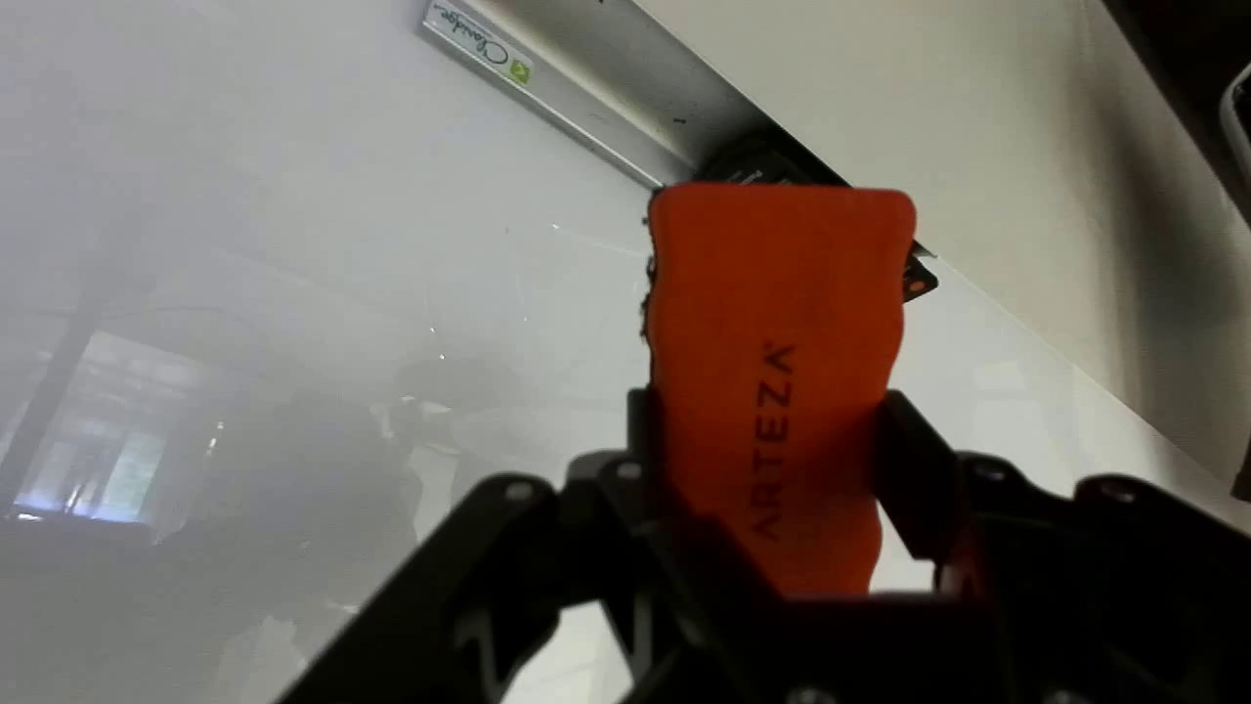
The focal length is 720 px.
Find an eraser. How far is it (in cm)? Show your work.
Location: (777, 381)
Edge pixels: (650, 385), (885, 394)
Size in pixels = √((885 − 650)² + (394 − 385)²) = 235 px
Physical size ≈ 5.0 cm
Depth = focal length × physical size / size in pixels = 720 × 5.0 / 235 = 15.3 cm
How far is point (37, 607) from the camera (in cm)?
21.4
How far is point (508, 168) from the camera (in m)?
0.325
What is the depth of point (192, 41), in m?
0.253
